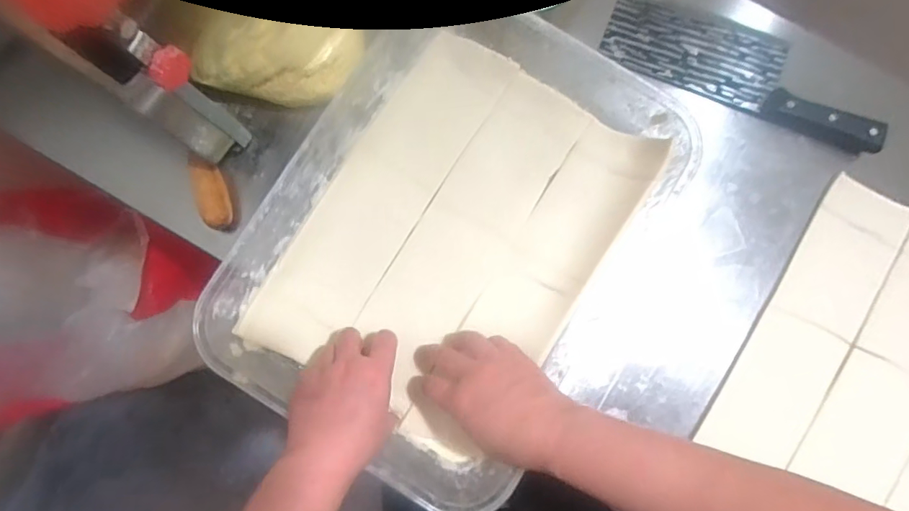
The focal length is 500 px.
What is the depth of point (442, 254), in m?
0.443
